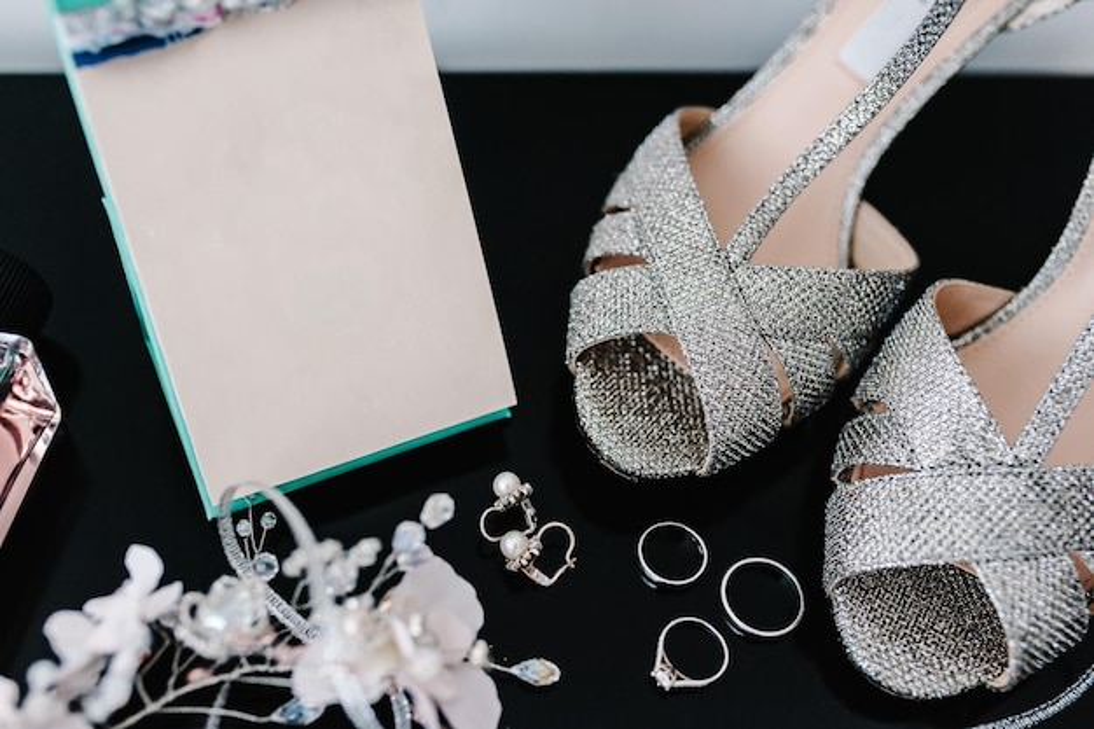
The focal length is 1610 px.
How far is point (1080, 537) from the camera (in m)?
0.379
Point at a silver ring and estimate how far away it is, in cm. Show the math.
Position in the image: (754, 628)
Edges: (729, 569), (794, 628)
Apparent span = sqrt((794 - 729)**2 + (628 - 569)**2) = 88 px
True span ~ 2.2 cm
Distance from the camera = focal length * true span / apparent span = 1610 * 2.2 / 88 = 40.3 cm
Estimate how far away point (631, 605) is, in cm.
40.4
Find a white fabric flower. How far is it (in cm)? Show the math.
Position in the image: (126, 628)
Edges: (95, 721), (152, 549)
Apparent span = sqrt((152 - 95)**2 + (721 - 549)**2) = 181 px
True span ~ 3.8 cm
Distance from the camera = focal length * true span / apparent span = 1610 * 3.8 / 181 = 33.8 cm
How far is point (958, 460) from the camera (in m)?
0.387
